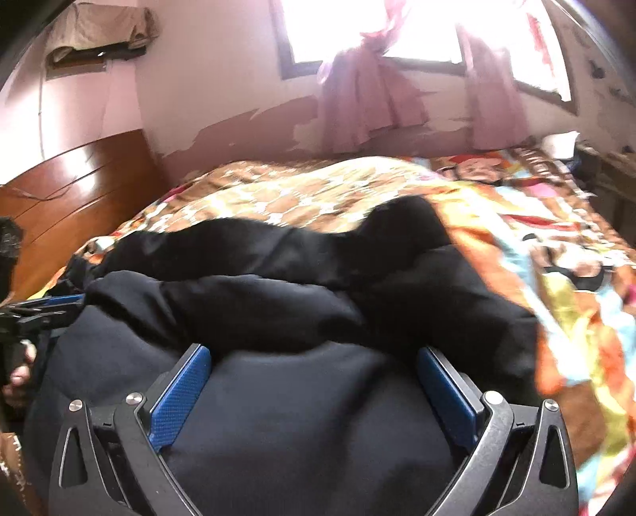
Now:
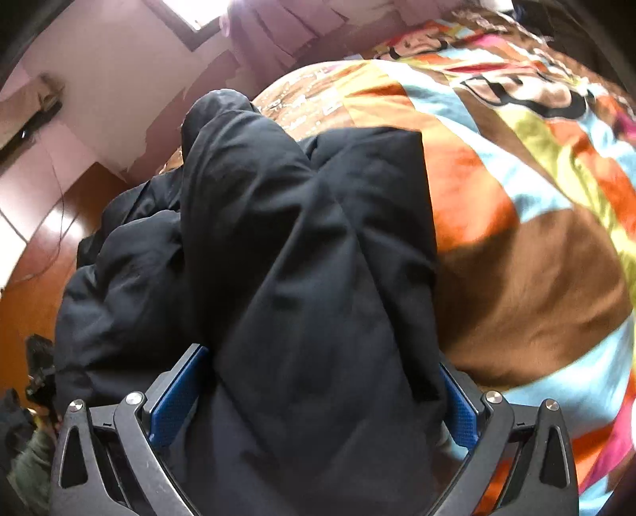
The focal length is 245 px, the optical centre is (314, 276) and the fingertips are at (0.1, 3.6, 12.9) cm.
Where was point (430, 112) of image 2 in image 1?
[514, 273]
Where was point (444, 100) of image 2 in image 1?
[522, 262]
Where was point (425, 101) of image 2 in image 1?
[510, 259]
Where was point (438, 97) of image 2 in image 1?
[518, 258]
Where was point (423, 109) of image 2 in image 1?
[509, 267]
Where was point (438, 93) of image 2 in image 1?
[518, 254]
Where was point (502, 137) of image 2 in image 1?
[546, 303]
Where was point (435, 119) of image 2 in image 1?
[517, 281]
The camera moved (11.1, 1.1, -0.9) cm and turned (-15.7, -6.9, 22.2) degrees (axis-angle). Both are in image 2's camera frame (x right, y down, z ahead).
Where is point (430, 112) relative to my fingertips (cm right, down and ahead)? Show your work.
Same point in image 1: (514, 273)
Lens distortion: too large to triangulate
Depth by eye ≈ 16.6 cm
Right of the camera ≈ 10.5 cm
Down from the camera ≈ -14.8 cm
From the fingertips = (right, down, depth) - fingertips = (10.5, -14.8, 16.6) - (0.1, 3.6, 12.9) = (10.4, -18.4, 3.7) cm
Between the fingers? no
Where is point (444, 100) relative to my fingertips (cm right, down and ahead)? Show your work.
Same point in image 1: (522, 262)
Lens distortion: too large to triangulate
Depth by eye ≈ 17.3 cm
Right of the camera ≈ 13.2 cm
Down from the camera ≈ -17.9 cm
From the fingertips = (right, down, depth) - fingertips = (13.2, -17.9, 17.3) - (0.1, 3.6, 12.9) = (13.1, -21.5, 4.4) cm
Between the fingers? no
